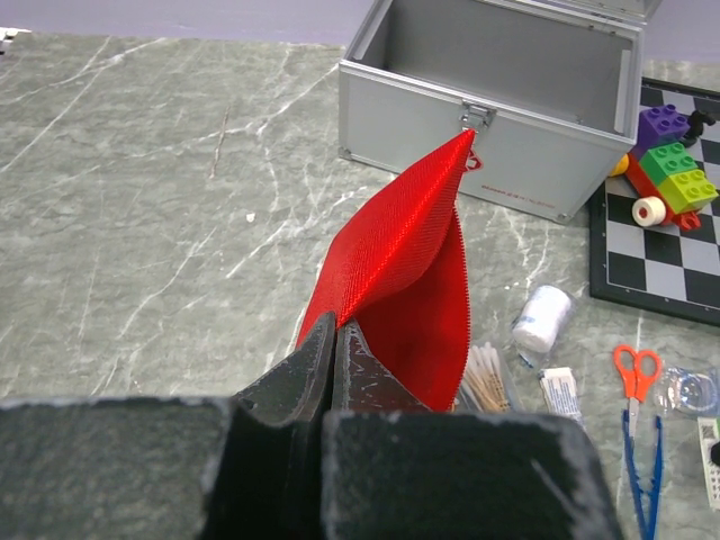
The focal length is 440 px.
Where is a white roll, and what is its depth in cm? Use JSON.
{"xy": [543, 315], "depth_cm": 37.2}
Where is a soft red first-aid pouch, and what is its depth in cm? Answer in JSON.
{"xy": [394, 275], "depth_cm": 14.9}
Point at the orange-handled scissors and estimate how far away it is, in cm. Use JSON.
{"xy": [636, 379], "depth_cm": 37.9}
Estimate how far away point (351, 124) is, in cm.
43.1
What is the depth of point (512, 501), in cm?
3.0
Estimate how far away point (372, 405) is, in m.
0.077
